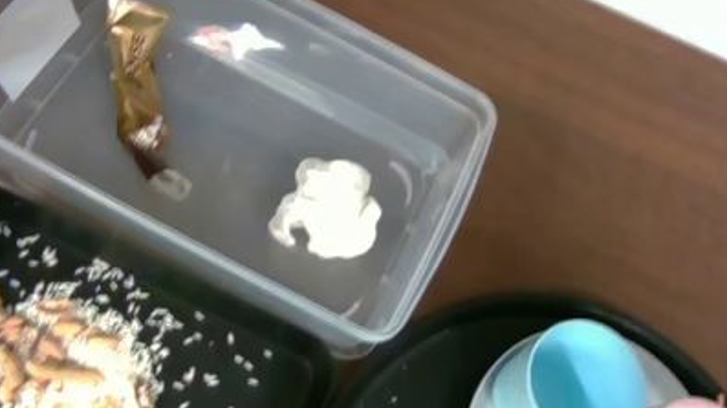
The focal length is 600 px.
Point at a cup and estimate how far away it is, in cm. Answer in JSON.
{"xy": [568, 392], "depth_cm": 37.8}
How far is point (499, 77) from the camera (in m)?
0.534
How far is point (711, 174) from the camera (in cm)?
53.7
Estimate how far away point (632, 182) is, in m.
0.521
